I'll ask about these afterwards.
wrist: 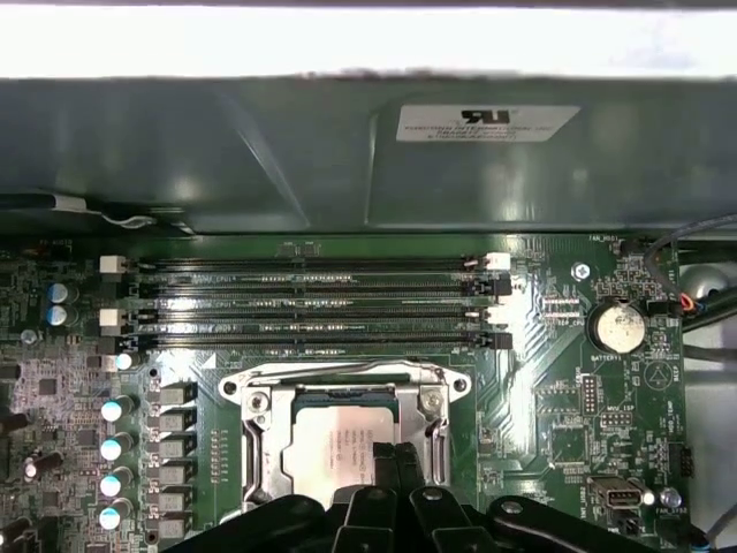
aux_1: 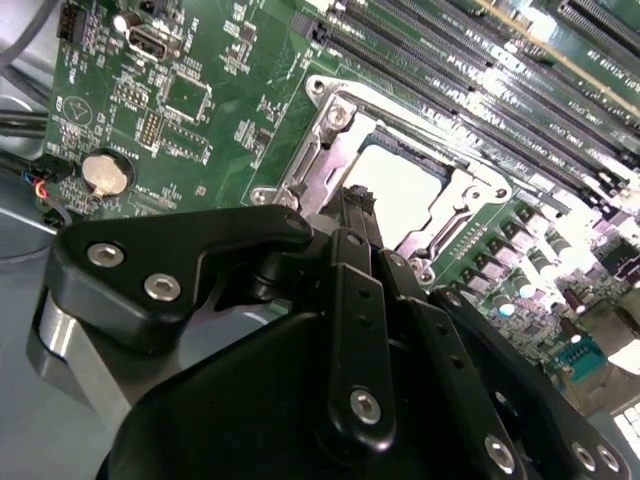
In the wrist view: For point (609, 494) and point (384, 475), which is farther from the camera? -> Point (609, 494)
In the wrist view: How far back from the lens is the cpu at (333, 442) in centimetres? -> 17.8 centimetres
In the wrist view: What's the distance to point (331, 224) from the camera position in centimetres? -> 17.4 centimetres
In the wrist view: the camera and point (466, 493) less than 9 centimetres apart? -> No
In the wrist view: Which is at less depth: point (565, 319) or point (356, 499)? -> Point (356, 499)
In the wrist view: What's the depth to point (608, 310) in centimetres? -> 18.6 centimetres
